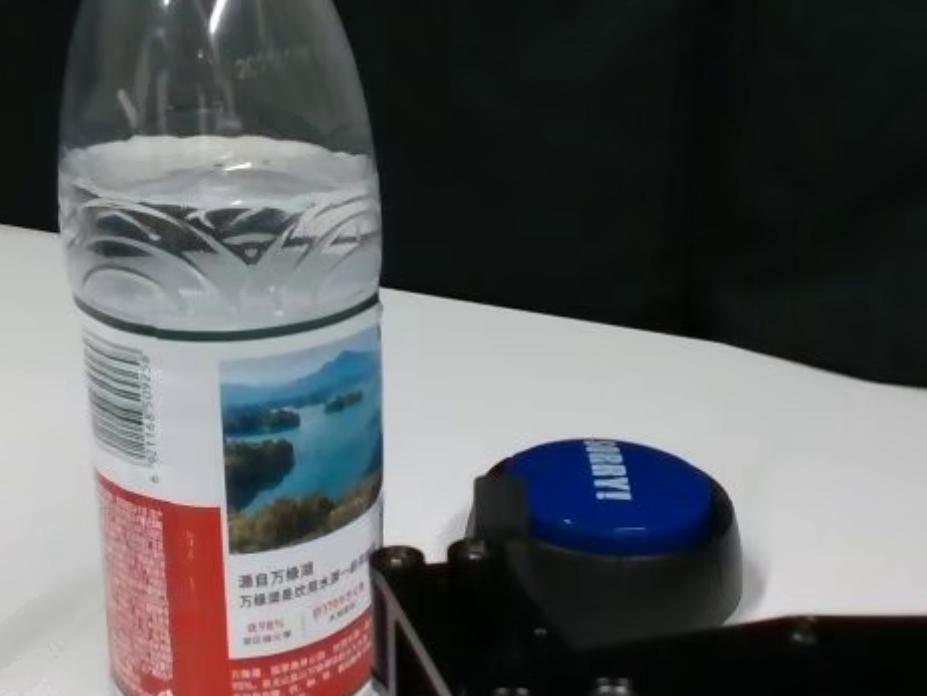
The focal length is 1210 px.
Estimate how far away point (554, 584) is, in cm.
34.7
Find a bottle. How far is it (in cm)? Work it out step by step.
Position in the image: (221, 348)
Opposite edges: (78, 306), (381, 303)
Apparent size = √((381 − 78)² + (306 − 303)²) = 303 px
Actual size ≈ 5.9 cm
Distance = focal length × actual size / apparent size = 1210 × 5.9 / 303 = 23.6 cm
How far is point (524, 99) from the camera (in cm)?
59.7
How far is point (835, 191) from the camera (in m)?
0.548
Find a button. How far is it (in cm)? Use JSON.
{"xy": [612, 526], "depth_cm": 34.7}
